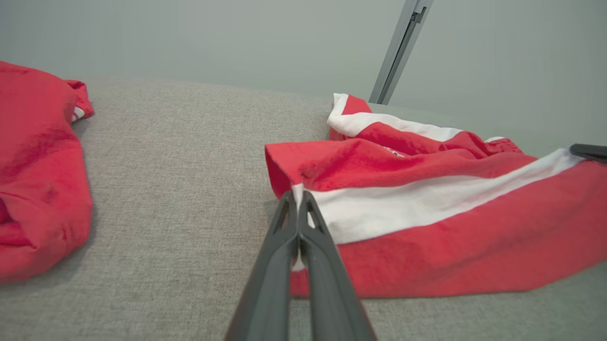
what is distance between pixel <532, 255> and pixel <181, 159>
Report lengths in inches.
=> 10 in
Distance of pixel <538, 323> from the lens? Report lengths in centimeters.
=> 13 cm
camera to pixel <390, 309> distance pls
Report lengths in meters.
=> 0.12 m
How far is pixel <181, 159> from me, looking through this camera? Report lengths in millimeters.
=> 181 mm
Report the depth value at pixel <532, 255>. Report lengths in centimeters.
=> 15 cm
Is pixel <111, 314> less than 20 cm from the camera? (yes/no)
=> Yes
